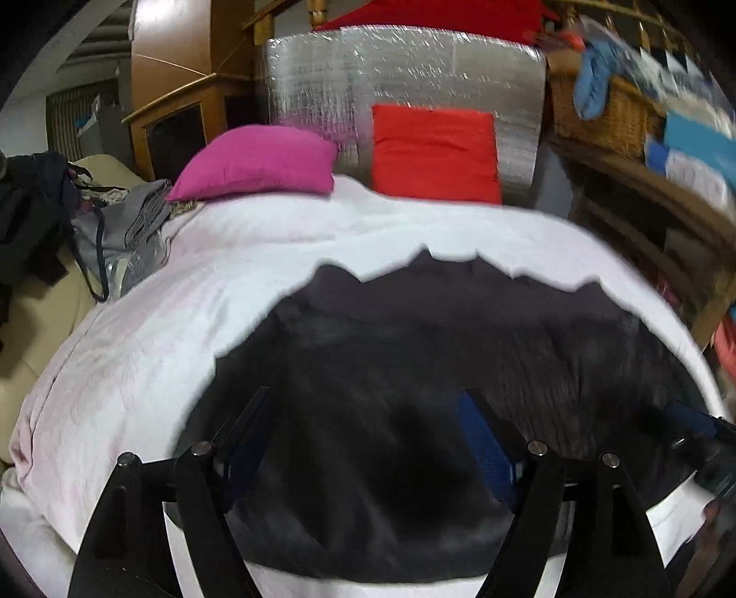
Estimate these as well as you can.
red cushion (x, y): (x=435, y=152)
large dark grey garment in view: true
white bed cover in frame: true
